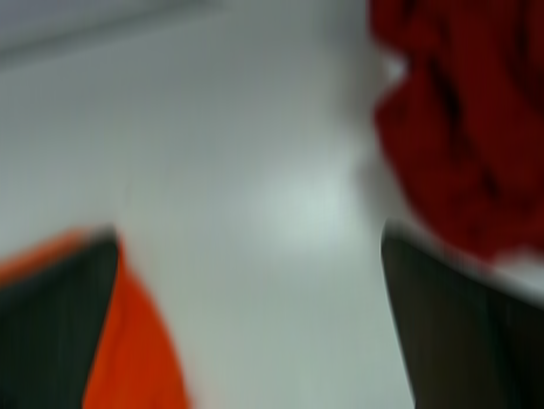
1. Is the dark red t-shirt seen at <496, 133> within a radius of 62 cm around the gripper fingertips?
yes
